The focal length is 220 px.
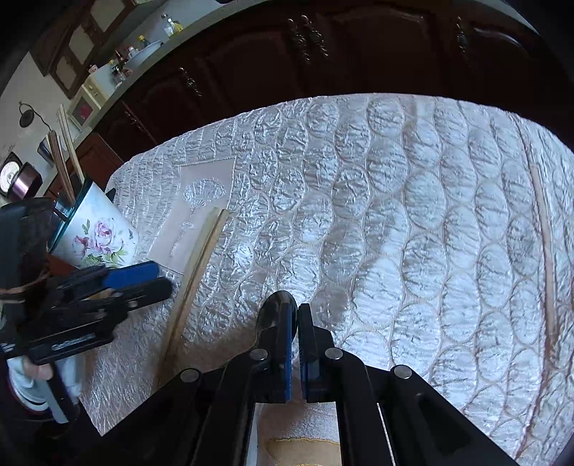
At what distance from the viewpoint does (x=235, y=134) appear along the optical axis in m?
0.21

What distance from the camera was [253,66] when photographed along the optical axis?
47.9 centimetres

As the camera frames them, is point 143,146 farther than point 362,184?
Yes

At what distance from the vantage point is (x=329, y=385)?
7.0 cm

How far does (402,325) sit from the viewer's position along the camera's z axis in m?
0.11

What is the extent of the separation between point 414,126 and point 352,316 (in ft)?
0.51

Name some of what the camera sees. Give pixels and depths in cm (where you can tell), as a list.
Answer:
- floral cup (97,236)
- spoon (276,308)
- quilted cloth (412,215): 13.6 cm

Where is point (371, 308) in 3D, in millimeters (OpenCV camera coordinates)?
(50, 33, 126)

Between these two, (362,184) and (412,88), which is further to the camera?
(412,88)

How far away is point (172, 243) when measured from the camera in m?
0.22

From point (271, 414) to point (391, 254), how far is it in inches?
5.08

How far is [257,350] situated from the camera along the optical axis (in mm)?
82

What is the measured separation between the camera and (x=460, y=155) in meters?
0.12

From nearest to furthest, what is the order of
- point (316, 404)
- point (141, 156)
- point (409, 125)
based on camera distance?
point (316, 404), point (409, 125), point (141, 156)

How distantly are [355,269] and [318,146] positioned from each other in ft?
0.36

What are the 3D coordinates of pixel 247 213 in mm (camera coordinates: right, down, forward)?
(-38, -38, 196)

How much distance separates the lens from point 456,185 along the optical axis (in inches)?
4.78

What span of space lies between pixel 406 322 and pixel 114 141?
1.41m
